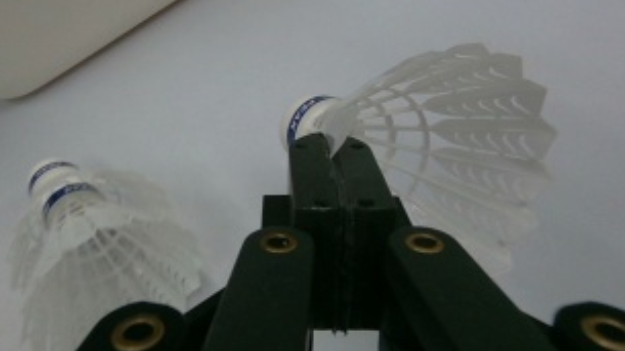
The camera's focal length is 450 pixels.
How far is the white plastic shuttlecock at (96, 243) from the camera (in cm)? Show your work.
Real size ~ 7.7 cm
Edge pixels: (13, 280), (171, 210)
Size in pixels = sqrt((171 - 13)**2 + (280 - 210)**2) = 173 px
Distance from the camera = focal length * real size / size in pixels = 450 * 7.7 / 173 = 20.0 cm
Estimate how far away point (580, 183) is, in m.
0.183
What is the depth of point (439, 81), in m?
0.133
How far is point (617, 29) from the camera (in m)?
0.231
